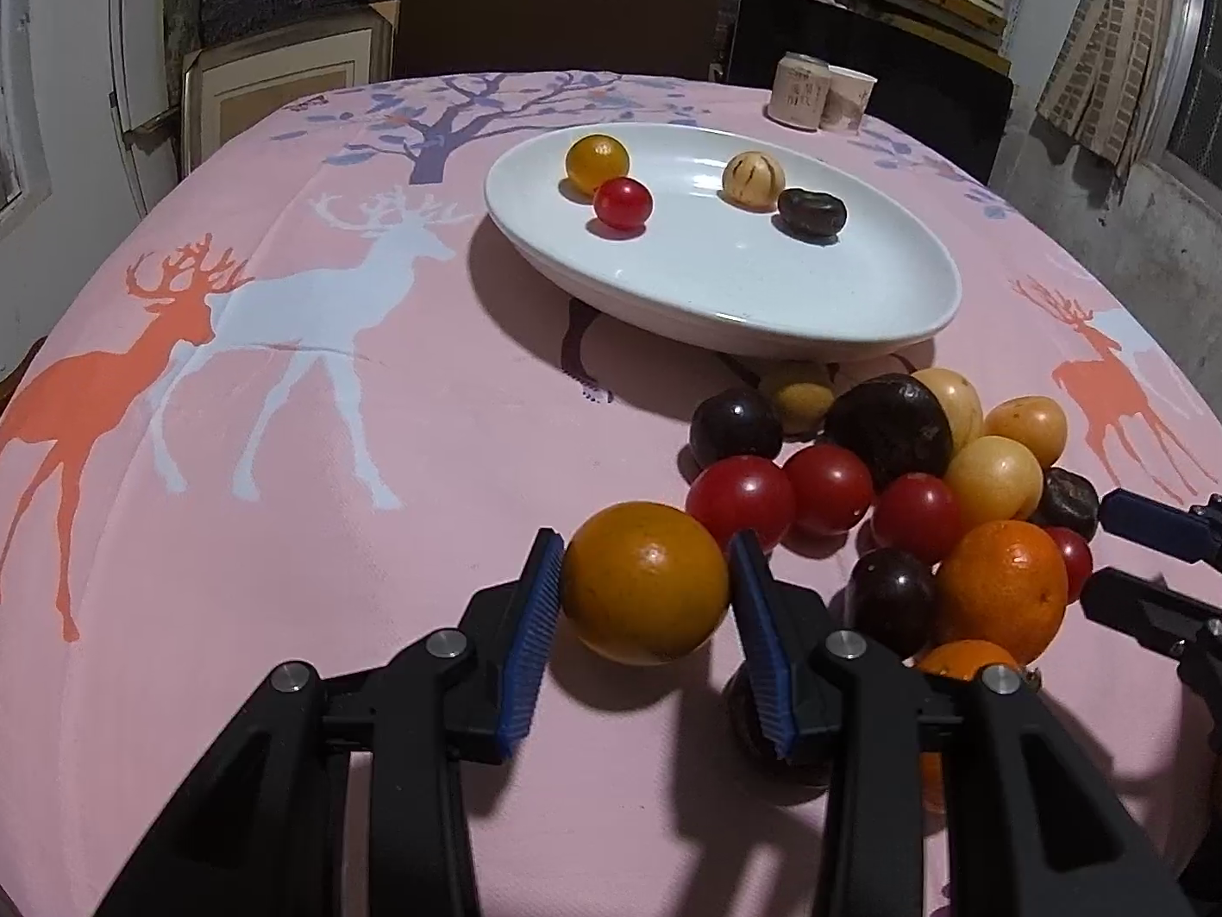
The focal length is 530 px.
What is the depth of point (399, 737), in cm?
5.6
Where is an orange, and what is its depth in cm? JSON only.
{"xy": [1004, 583], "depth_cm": 11.5}
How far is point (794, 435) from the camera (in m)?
0.191
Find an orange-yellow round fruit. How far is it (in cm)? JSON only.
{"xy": [644, 575], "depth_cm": 10.2}
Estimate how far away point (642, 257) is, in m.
0.253
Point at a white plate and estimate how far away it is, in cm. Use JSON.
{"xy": [711, 275], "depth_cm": 25.0}
